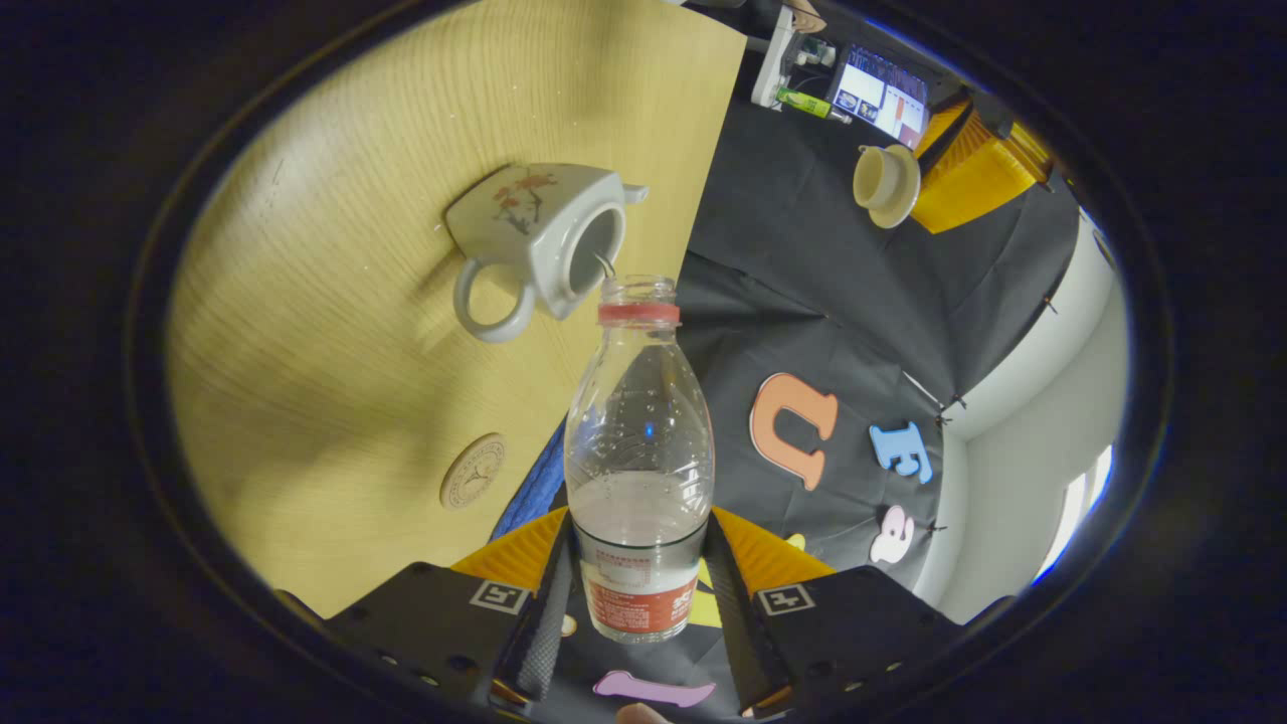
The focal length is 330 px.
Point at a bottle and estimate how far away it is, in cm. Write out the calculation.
Position in the image: (636, 440)
Endpoints: (564, 459), (713, 459)
Size in pixels = 713 - 564 = 149 px
Actual size ~ 5.2 cm
Depth = focal length * actual size / size in pixels = 330 * 5.2 / 149 = 11.5 cm
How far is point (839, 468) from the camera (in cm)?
65.4
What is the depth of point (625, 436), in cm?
10.6
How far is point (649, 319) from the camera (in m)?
0.11
